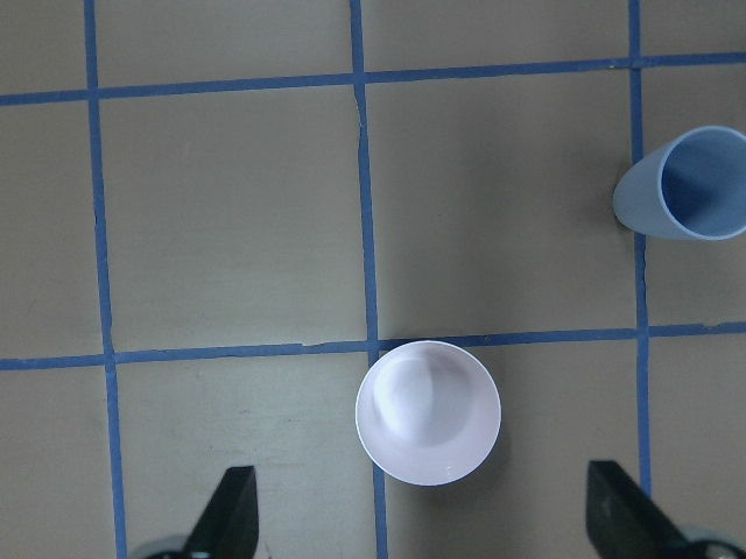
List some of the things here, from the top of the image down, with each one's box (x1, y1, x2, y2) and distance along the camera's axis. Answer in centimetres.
1. blue cup: [613, 126, 746, 241], 44.5 cm
2. white bowl: [356, 341, 501, 486], 48.7 cm

